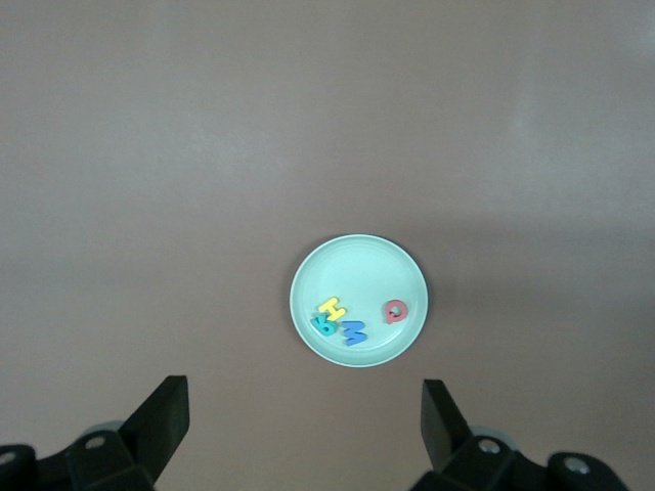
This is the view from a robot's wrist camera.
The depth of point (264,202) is 583 mm.
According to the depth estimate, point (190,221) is 590 mm from the camera.
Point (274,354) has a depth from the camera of 619 mm.
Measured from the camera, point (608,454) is 633 mm away.
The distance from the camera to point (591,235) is 580 mm.
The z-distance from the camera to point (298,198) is 581 mm.
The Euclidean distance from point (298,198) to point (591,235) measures 434 mm.
